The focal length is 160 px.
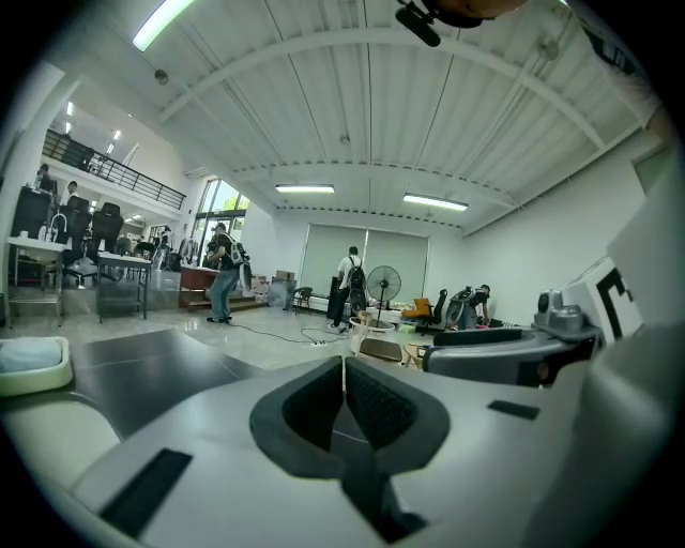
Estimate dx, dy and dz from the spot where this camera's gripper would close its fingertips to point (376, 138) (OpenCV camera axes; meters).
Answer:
(0.505, -2.226, 1.995)

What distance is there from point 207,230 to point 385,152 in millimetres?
7614

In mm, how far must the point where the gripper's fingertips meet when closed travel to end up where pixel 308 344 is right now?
2760

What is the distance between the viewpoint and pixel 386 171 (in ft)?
9.072

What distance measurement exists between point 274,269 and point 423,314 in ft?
16.904

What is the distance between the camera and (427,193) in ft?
10.925

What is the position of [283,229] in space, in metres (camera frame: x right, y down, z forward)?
(-2.177, -1.624, 5.488)

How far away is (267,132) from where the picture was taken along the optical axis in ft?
6.811

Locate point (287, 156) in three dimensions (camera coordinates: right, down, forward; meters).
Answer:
(-1.136, -2.378, 2.737)

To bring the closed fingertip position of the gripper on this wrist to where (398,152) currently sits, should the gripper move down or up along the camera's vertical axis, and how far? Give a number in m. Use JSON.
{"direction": "up", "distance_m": 2.154}

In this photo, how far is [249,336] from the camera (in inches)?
91.31

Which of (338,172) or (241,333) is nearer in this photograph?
(241,333)

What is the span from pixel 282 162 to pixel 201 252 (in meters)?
5.992

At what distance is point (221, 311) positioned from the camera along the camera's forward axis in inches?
98.25

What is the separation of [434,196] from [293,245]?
4.527 meters

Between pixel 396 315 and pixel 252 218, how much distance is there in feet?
20.446

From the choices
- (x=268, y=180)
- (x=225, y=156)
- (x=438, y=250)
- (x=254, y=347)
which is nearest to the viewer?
(x=254, y=347)

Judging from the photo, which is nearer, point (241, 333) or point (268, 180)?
point (241, 333)

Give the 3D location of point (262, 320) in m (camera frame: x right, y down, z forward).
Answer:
(-1.804, 1.020, 3.315)

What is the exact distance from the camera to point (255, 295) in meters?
4.596

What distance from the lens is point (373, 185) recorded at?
11.398ft

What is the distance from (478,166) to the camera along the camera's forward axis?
6.692ft

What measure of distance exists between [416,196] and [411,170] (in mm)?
513

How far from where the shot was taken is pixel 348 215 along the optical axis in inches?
206.85

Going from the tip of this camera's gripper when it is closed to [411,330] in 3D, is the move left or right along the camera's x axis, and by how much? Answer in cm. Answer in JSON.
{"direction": "right", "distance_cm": 196.2}

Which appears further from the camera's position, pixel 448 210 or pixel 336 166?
pixel 448 210

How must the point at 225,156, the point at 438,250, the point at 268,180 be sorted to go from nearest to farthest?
the point at 225,156
the point at 268,180
the point at 438,250
